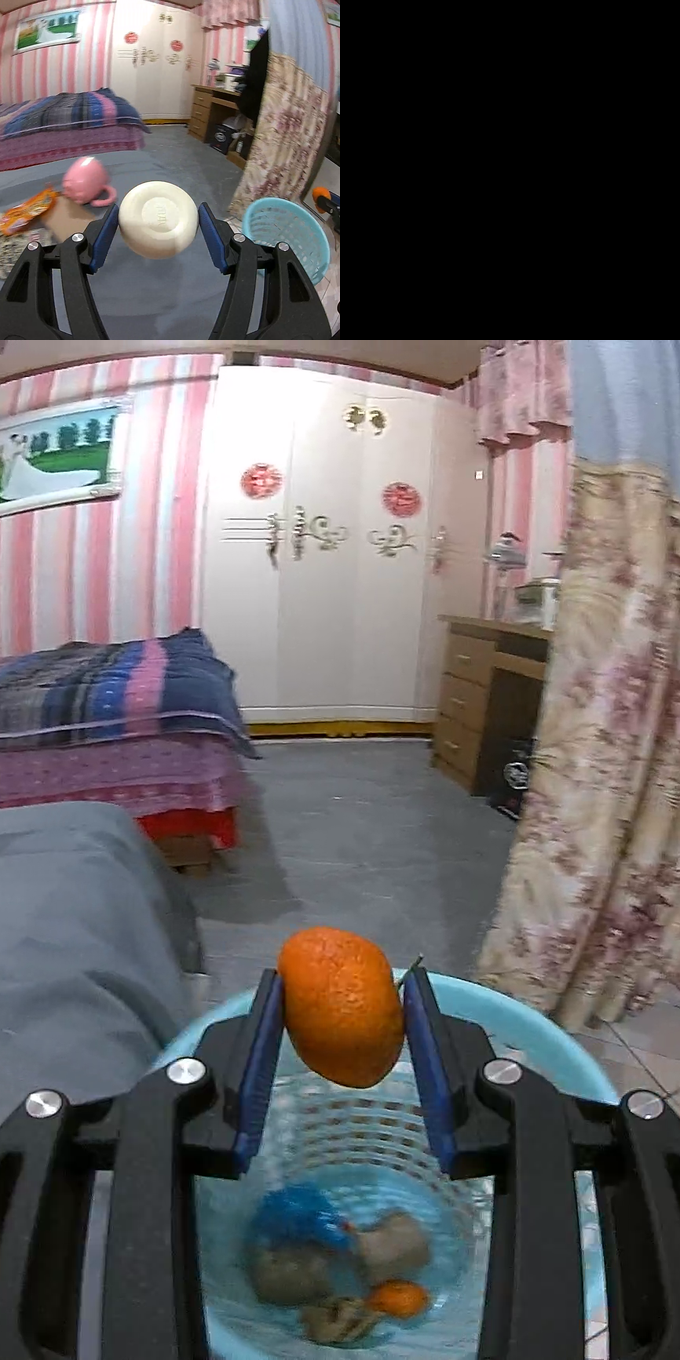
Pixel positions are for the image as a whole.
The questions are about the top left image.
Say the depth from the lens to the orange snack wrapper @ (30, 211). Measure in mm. 196
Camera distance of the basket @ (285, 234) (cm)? 34.3
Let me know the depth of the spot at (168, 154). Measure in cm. 167.2
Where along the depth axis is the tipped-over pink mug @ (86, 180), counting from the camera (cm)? 25.3
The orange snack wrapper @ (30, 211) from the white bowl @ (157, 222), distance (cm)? 25.7
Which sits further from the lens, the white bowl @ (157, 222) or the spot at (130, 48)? spot at (130, 48)
